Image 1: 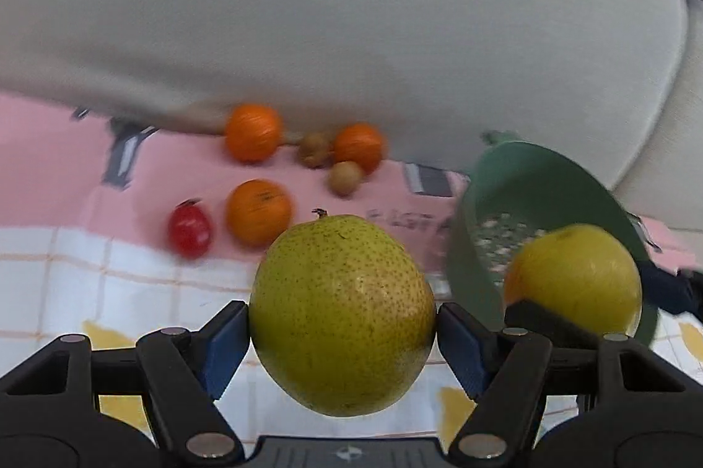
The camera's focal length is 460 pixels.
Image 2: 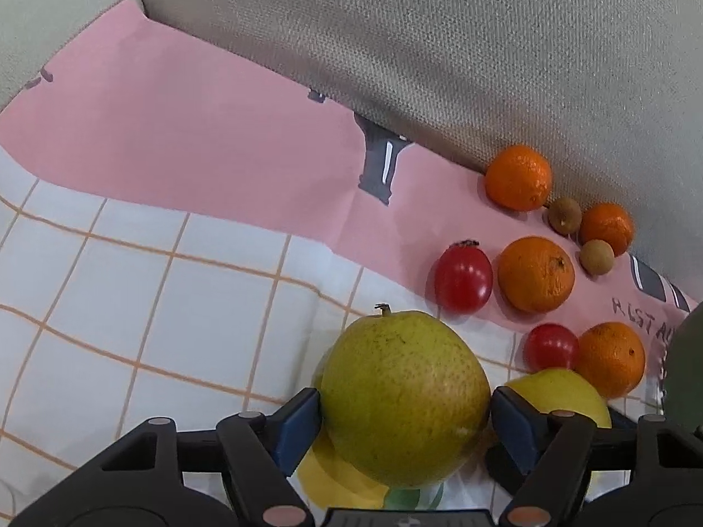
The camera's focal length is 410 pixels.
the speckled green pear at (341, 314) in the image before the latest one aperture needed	0.057 meters
